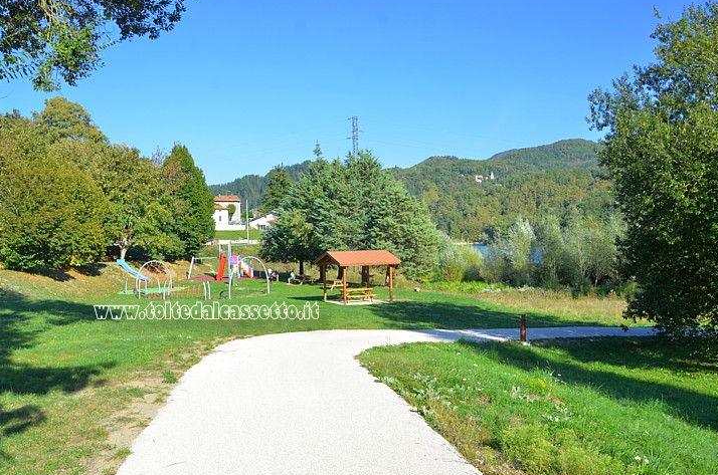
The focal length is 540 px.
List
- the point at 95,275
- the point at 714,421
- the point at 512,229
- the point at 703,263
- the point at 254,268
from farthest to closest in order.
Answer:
the point at 254,268 → the point at 512,229 → the point at 95,275 → the point at 703,263 → the point at 714,421

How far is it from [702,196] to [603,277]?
30196 millimetres

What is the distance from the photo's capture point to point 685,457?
5.51 metres

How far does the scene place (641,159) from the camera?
13.6 m

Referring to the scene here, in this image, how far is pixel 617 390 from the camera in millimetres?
9969

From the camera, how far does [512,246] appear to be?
42.1 metres

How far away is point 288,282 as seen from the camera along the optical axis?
43944 mm

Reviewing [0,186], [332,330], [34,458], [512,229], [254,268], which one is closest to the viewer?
[34,458]

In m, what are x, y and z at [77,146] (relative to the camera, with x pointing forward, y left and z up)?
(39.85, 20.67, 6.72)

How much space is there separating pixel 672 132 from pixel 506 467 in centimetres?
1080

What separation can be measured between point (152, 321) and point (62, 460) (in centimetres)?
1260

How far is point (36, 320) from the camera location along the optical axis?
15.2 m

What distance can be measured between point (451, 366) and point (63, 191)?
26.3 metres

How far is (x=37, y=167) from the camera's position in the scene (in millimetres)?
28182

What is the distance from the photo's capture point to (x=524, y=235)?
137 feet

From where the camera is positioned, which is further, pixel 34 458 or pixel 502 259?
pixel 502 259

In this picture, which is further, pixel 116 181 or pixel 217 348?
pixel 116 181

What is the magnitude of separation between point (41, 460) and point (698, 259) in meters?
13.0

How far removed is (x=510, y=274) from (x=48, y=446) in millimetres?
40414

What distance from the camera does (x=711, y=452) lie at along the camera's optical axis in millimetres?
6020

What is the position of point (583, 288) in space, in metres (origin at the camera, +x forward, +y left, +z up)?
(36.20, -14.92, -3.41)

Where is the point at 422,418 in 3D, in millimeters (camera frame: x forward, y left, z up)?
(6766, -796, -2260)

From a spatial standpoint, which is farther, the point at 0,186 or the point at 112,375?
the point at 0,186
